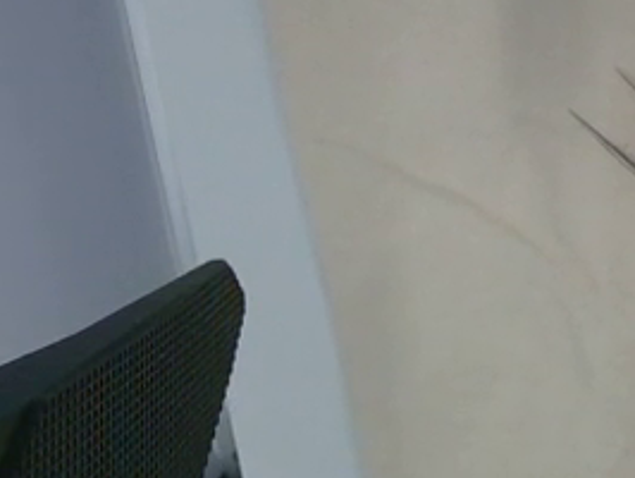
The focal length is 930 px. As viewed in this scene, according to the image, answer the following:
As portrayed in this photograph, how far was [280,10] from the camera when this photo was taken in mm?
285

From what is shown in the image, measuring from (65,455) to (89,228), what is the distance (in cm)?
28.0

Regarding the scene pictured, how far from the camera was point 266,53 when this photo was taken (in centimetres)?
29.6

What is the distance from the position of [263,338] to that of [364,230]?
2.71 inches

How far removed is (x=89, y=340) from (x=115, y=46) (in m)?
0.270

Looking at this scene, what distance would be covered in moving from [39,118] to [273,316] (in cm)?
10.6

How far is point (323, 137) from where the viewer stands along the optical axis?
29.9 cm

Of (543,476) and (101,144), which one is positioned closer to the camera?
(543,476)

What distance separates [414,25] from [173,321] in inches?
6.40

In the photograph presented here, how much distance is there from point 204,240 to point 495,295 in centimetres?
11.0

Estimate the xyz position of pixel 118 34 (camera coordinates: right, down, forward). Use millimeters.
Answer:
(-74, -78, 367)

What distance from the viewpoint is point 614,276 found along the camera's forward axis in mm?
273

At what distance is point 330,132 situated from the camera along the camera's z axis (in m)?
0.297

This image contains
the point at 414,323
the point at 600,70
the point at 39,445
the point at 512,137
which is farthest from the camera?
the point at 414,323

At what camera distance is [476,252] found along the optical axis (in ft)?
0.959

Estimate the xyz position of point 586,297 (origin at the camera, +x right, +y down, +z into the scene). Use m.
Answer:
(0.083, 0.019, 0.282)

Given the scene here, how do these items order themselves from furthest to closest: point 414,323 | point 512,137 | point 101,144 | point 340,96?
point 101,144, point 414,323, point 340,96, point 512,137

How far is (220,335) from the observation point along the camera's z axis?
0.480 ft

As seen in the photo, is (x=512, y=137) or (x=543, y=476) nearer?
(x=512, y=137)

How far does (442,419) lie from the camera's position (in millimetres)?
332

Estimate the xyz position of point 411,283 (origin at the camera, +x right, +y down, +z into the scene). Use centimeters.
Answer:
(3.1, 1.4, 31.0)

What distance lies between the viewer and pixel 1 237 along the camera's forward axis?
1.115ft

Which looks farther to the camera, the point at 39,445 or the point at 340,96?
the point at 340,96
